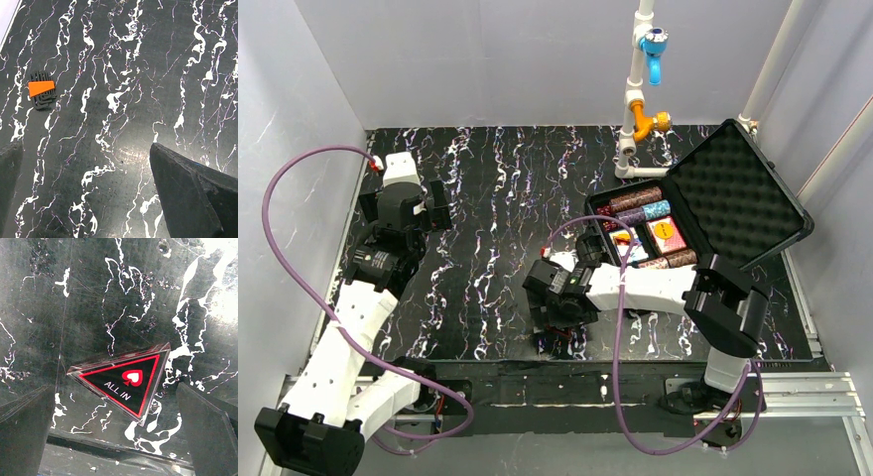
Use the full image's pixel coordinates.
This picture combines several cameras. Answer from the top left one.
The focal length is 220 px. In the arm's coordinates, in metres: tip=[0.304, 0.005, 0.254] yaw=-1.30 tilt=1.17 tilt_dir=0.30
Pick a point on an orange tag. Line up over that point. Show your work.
Orange tag: at (41, 91)
Going straight down, the gripper lands at: (96, 169)
Offset right in the picture ≈ -0.102 m
Offset up in the picture ≈ 0.146 m
Picture right, in the arm's axes = (cos(yaw), sin(yaw)) = (cos(-1.30), sin(-1.30)) = (0.267, -0.964)
Picture up, in the arm's axes = (-sin(yaw), cos(yaw)) = (0.964, 0.267)
Move = offset right * picture right + offset up * picture up = -0.102 * (0.267, -0.964) + 0.146 * (0.964, 0.267) = (0.114, 0.137) m
Goal = tip + move = (0.304, 0.005) + (0.114, 0.137) = (0.418, 0.142) m
Length of the move = sqrt(0.114^2 + 0.137^2) = 0.178 m
Lined up to begin with (within 0.02 m)? 0.178 >= 0.02, so no
